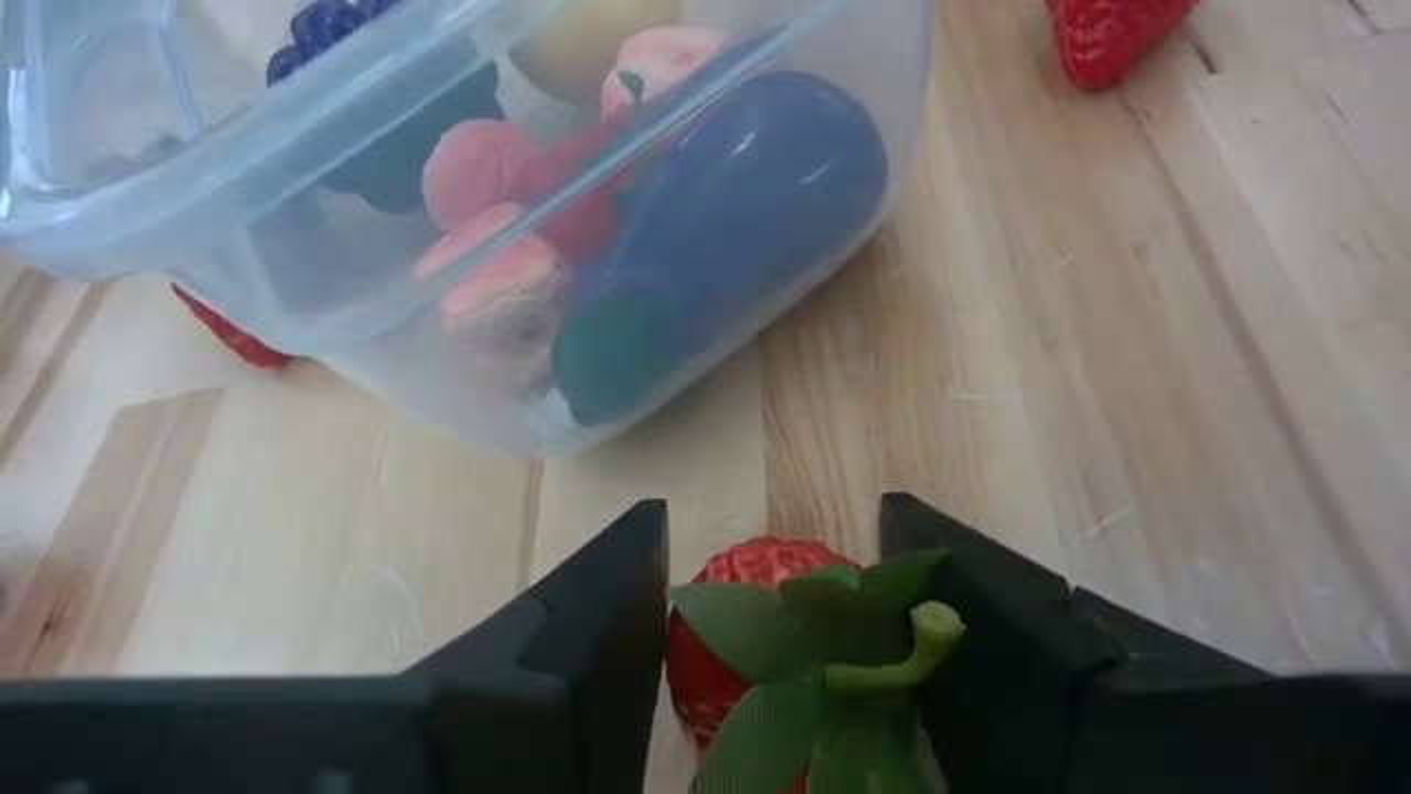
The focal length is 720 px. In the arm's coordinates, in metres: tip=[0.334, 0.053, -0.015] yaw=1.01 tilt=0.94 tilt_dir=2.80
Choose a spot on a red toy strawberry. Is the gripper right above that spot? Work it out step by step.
Red toy strawberry: at (796, 673)
Where the gripper would land: (784, 535)
Error right in the picture ≈ 0.005 m
Error up in the picture ≈ -0.024 m
Picture right, in the arm's axes = (cos(yaw), sin(yaw)) = (cos(1.01), sin(1.01)) = (0.532, 0.847)
Picture up, in the arm's axes = (-sin(yaw), cos(yaw)) = (-0.847, 0.532)
Move = error right × picture right + error up × picture up = 0.005 × (0.532, 0.847) + (-0.024) × (-0.847, 0.532) = (0.023, -0.009) m
New position = tip + move = (0.334, 0.053) + (0.023, -0.009) = (0.357, 0.044) m
Length of the move = √(0.023² + (-0.009)²) = 0.025 m
Lined up (within 0.02 m)? 0.025 ≥ 0.02, so no
